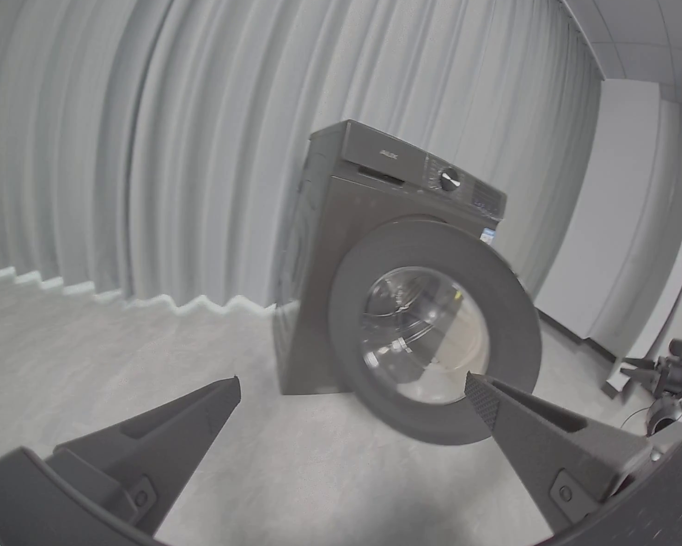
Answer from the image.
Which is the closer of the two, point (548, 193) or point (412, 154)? point (412, 154)
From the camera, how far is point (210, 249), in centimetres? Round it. 97 cm
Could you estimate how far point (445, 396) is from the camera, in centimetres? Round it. 44 cm
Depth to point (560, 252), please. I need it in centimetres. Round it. 200 cm
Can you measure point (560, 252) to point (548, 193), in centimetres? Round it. 88 cm
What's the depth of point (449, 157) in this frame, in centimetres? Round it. 113 cm
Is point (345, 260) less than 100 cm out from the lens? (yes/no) yes
